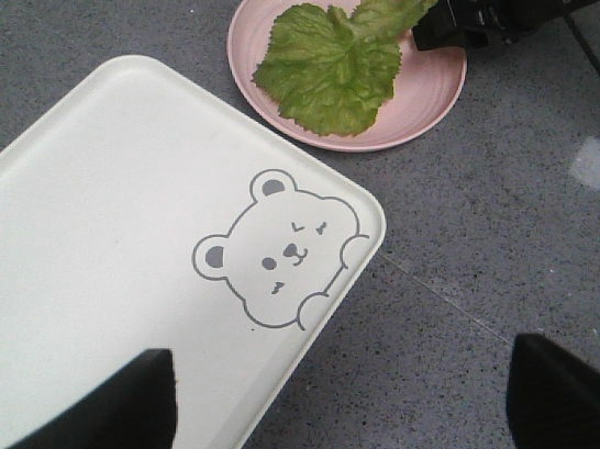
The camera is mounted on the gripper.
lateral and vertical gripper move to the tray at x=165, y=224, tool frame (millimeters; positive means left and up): [+122, -64]
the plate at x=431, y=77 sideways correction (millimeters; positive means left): -87
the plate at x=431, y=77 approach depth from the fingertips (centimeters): 38.5
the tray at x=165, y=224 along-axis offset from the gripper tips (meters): 0.276
